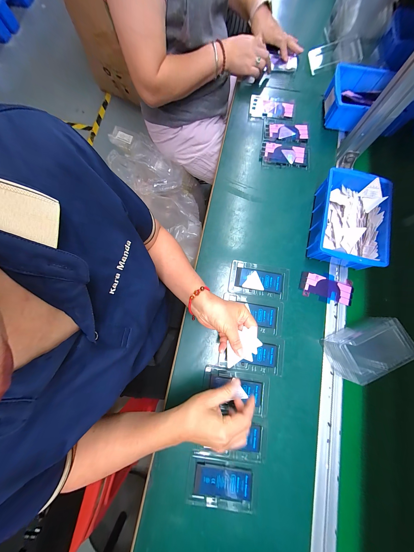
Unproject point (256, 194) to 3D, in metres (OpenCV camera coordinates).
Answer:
(0.124, -0.203, 0.464)

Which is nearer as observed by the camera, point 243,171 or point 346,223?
point 346,223

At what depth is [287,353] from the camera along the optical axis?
37.7 cm

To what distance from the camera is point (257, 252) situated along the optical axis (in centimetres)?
42.7

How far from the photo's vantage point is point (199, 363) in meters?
0.38

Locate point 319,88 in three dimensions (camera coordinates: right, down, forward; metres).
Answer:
(0.320, -0.531, 0.526)

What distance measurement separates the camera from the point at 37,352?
180mm

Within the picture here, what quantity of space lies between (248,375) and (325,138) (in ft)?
2.06

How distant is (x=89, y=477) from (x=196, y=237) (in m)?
0.62

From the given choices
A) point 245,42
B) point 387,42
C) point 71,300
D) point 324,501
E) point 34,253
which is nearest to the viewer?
point 34,253

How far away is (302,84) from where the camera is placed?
534mm

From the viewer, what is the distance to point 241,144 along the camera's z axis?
1.599ft

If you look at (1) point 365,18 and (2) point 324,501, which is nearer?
(2) point 324,501

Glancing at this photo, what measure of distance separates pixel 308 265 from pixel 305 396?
27.4 cm

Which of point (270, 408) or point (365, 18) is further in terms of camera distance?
point (365, 18)

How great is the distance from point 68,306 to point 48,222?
0.258 feet

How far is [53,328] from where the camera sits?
190mm

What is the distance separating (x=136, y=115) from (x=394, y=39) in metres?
1.54

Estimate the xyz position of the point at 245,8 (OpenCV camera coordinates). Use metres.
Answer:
(0.116, -0.799, 0.553)

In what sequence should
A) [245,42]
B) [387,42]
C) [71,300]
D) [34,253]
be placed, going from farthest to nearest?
[387,42] → [245,42] → [71,300] → [34,253]

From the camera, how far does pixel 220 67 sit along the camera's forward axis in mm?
495

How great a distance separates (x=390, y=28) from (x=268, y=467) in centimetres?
112.4

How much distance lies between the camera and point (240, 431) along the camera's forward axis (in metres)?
0.27
